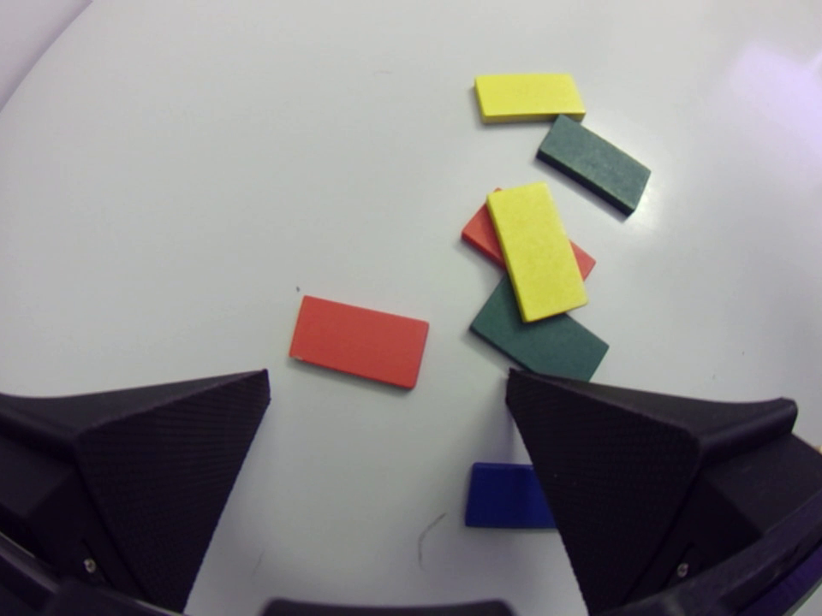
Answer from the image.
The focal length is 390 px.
If you index the photo as a matrix with rows counted from the top, does the yellow brick @ (541, 263) sit in an earlier row than the green brick @ (575, 151)?
A. no B. yes
A.

A curtain drawn sideways across the camera's view hides the green brick @ (575, 151) sooner than the red domino brick @ (358, 340). Was it drawn from the left or right?
A. left B. right
B.

If an object at the centre and the green brick @ (575, 151) were listed from right to left, would the green brick @ (575, 151) be listed before or after the centre object?
A. before B. after
A.

Would the left arm have the shorter reach to the yellow brick @ (541, 263), if arms stood at the photo's left and right edges?
A. yes B. no
B.

